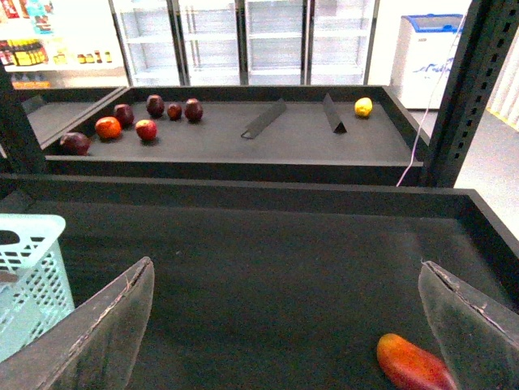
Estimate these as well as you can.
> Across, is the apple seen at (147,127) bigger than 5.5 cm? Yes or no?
Yes
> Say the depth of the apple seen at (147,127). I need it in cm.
About 114.7 cm
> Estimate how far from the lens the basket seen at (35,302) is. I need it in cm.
About 45.8 cm
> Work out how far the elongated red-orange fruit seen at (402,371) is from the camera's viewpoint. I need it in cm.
About 42.9 cm
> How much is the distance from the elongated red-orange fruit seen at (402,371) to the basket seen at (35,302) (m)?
About 0.521 m
